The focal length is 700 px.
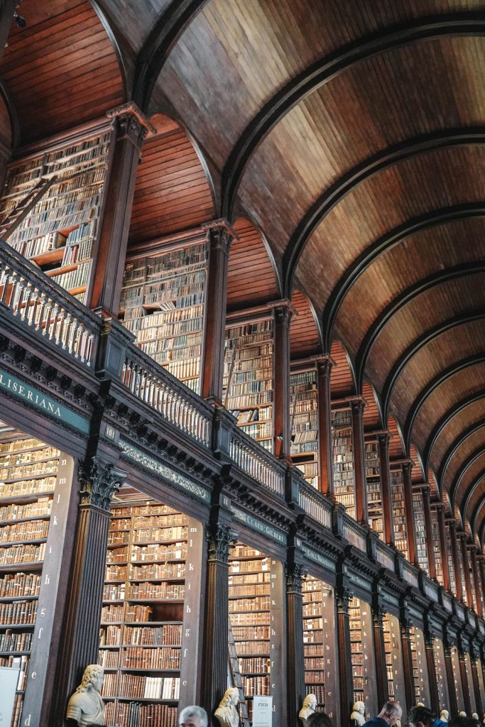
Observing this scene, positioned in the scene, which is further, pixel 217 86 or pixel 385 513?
pixel 385 513

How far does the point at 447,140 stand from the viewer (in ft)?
39.5

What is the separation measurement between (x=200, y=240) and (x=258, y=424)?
128 inches

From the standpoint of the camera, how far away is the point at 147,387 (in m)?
7.70

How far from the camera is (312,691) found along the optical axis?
11734 mm

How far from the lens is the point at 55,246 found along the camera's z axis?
8.04m

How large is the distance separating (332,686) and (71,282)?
783 centimetres

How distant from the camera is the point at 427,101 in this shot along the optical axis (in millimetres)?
11570

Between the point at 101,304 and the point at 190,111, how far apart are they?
3.81m

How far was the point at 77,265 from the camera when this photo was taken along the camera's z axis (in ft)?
25.5

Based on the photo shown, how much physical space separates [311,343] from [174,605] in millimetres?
6757

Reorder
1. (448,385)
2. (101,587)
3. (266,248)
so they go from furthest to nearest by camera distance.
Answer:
(448,385)
(266,248)
(101,587)

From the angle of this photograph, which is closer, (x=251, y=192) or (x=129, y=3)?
(x=129, y=3)

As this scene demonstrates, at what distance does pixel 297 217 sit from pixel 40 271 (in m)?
7.04

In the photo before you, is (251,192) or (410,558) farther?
(410,558)

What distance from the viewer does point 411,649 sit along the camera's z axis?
16.5 m

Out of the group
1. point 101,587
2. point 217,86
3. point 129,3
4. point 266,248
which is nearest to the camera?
point 101,587

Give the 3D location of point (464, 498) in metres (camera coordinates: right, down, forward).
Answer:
(8.76, 5.31, 27.67)

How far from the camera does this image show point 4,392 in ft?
18.9

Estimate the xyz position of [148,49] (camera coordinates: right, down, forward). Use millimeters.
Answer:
(-1141, -3795, 8477)

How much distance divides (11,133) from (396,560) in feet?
39.9

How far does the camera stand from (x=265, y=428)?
450 inches

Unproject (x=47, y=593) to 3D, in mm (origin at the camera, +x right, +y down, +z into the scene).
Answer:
(-1668, 1975, 6016)
